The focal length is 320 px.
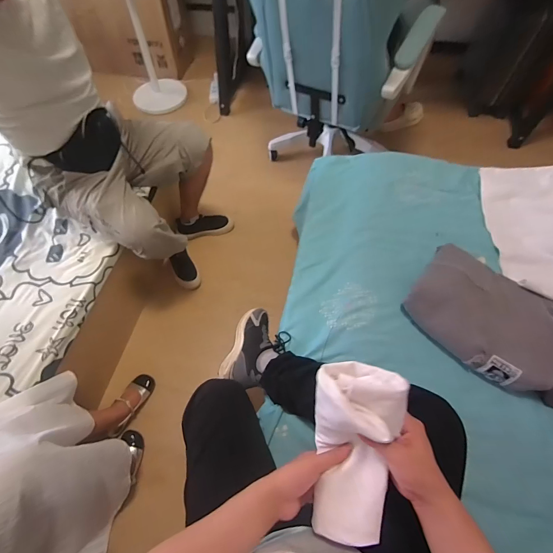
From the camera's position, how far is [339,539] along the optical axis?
425 mm

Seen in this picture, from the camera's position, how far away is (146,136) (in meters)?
1.103

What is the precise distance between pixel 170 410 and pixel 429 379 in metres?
0.881

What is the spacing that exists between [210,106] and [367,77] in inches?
52.00

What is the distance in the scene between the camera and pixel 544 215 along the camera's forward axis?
1.272 m

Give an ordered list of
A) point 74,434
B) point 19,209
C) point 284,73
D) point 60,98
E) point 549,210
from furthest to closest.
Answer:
point 284,73
point 549,210
point 19,209
point 60,98
point 74,434

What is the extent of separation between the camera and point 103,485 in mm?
801

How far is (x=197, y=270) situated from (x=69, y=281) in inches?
21.66

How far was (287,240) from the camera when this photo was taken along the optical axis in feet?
4.724

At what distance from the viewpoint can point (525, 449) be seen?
29.46 inches

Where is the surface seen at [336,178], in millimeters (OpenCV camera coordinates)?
(219, -364, 1264)

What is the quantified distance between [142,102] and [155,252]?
6.025ft

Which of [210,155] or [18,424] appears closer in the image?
[18,424]

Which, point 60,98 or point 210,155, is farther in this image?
point 210,155

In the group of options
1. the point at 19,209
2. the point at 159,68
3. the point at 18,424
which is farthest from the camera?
the point at 159,68

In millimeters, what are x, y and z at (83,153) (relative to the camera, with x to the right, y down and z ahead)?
(-621, -387, 1005)

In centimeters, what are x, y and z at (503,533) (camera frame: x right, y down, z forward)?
(48.2, 55.1, 68.1)

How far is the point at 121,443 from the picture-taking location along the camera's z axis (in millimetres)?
838

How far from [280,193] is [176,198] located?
559mm

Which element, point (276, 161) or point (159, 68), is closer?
point (276, 161)

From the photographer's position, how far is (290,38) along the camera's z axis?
1234mm

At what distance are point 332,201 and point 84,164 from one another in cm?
85.2

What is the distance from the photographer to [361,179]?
1.221 m
